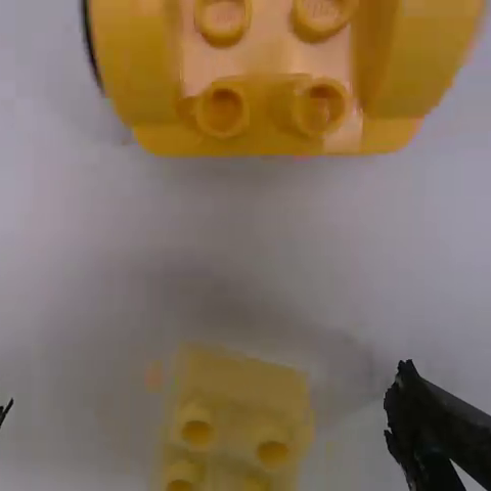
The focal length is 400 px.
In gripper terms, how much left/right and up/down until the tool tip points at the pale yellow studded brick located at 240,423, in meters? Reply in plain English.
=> The offset is 0.011 meters to the right and 0.001 meters down.
